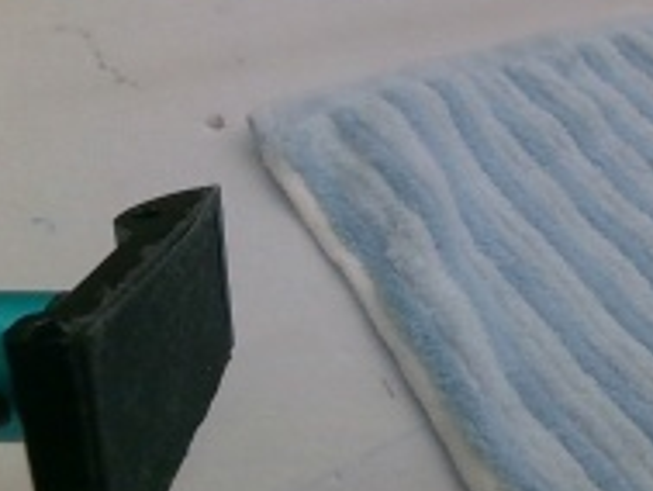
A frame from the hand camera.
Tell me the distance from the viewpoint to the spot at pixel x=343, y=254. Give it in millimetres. ~203 mm
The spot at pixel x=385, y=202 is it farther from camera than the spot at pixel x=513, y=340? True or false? true
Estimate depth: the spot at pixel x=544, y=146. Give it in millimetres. ~242 mm
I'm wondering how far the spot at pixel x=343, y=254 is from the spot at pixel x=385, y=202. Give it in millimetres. ~24 mm
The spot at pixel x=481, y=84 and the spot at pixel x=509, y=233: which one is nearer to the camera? the spot at pixel x=509, y=233
